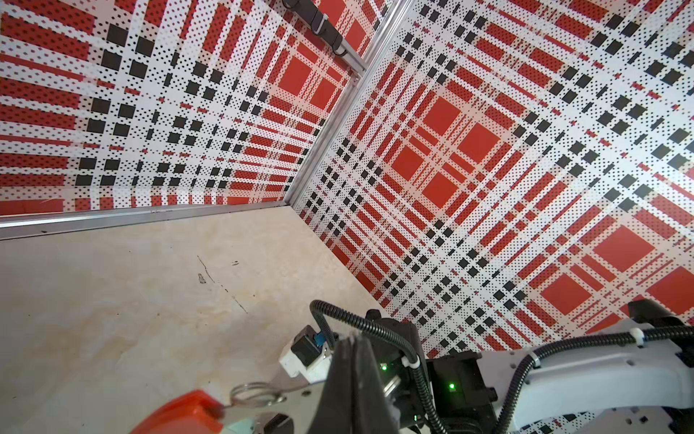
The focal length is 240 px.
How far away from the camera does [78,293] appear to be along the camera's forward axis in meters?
0.325

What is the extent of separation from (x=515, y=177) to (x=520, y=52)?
0.868 ft

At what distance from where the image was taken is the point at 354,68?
64.5 centimetres

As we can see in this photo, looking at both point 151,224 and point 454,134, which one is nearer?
point 151,224

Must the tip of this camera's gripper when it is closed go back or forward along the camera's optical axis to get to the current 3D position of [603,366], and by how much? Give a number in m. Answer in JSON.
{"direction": "forward", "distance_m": 0.146}

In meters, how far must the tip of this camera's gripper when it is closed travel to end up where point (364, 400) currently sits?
0.030

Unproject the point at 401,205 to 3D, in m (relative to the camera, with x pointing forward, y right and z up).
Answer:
(0.713, 0.145, 0.026)

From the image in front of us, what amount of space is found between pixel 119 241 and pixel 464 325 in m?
0.782

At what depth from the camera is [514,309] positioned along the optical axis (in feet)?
2.022

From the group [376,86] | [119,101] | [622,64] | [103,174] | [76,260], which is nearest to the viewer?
[76,260]

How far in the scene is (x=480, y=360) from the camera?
0.296m

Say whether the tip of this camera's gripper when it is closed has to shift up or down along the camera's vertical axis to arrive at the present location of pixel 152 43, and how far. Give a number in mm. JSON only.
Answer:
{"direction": "up", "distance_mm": 283}

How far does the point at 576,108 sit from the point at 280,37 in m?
0.633

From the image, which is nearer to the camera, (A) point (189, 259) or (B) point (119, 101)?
(B) point (119, 101)

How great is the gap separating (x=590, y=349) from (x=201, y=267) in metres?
0.564

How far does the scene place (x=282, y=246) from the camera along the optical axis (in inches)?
25.14

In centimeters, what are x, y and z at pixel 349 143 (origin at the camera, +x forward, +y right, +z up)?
(76.5, -0.7, 20.8)

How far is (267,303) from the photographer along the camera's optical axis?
19.01 inches

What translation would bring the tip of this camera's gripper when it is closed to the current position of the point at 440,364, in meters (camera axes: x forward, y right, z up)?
(0.202, 0.108, -0.118)

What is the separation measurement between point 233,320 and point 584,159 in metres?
0.765

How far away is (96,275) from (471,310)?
771mm

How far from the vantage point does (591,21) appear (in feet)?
1.638

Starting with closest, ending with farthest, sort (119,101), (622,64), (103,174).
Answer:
(119,101) → (103,174) → (622,64)

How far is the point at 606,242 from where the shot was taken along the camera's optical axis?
1.726 feet

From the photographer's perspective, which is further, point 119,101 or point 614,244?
point 614,244

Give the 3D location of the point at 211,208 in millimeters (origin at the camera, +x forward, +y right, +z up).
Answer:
(600, -346, 14)

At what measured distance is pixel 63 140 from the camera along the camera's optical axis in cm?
36.0
